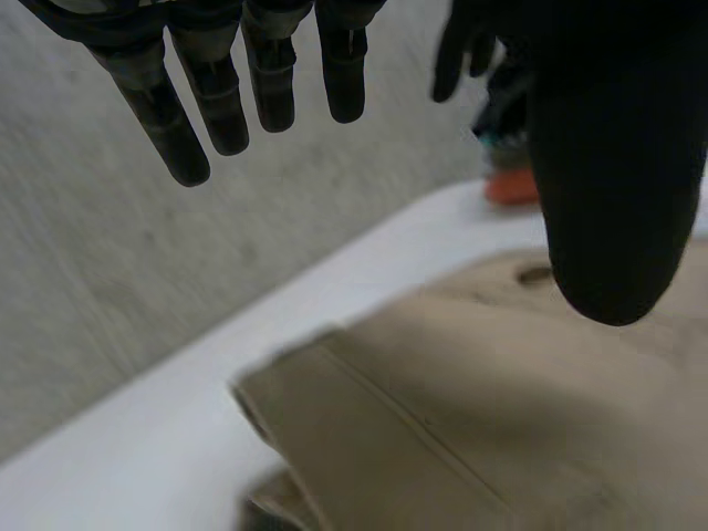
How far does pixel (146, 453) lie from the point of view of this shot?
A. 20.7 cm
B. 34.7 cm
B
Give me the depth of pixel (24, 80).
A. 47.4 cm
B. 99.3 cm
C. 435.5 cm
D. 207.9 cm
A
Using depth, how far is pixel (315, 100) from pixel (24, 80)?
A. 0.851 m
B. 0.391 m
B
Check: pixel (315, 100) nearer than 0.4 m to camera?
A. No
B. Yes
A
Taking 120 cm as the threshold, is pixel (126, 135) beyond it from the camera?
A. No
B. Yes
A
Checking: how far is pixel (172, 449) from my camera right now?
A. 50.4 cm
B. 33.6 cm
B
